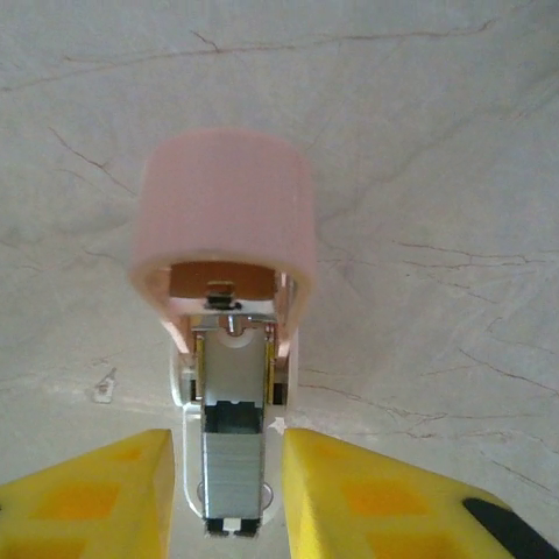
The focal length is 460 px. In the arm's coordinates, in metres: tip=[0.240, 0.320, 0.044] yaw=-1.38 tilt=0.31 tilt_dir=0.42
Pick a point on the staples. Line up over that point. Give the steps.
Staples: at (234, 480)
Spot straight below the gripper: (228, 428)
Gap right in the image ≈ 0.000 m
Gap up in the image ≈ -0.014 m
Image right, in the arm's axes = (cos(yaw), sin(yaw)) = (cos(-1.38), sin(-1.38)) = (0.190, -0.982)
Image up, in the arm's axes = (-sin(yaw), cos(yaw)) = (0.982, 0.190)
Move = gap right × image right + gap up × image up = 0.000 × (0.190, -0.982) + (-0.014) × (0.982, 0.190) = (-0.014, -0.003) m
Target = tip + move = (0.240, 0.320) + (-0.014, -0.003) = (0.226, 0.317) m
Distance to move = √((-0.014)² + (-0.003)²) = 0.014 m
Lined up before the move (within 0.02 m)? 0.014 < 0.02, so yes
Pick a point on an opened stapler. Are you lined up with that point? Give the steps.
Opened stapler: at (224, 223)
Spot straight below the gripper: (228, 428)
Gap right in the image ≈ 0.003 m
Gap up in the image ≈ 0.048 m
Image right, in the arm's axes = (cos(yaw), sin(yaw)) = (cos(-1.38), sin(-1.38)) = (0.190, -0.982)
Image up, in the arm's axes = (-sin(yaw), cos(yaw)) = (0.982, 0.190)
Move = gap right × image right + gap up × image up = 0.003 × (0.190, -0.982) + 0.048 × (0.982, 0.190) = (0.048, 0.006) m
Target = tip + move = (0.240, 0.320) + (0.048, 0.006) = (0.288, 0.326) m
Distance to move = √(0.048² + 0.006²) = 0.048 m
Lined up (within 0.02 m)? 0.048 ≥ 0.02, so no
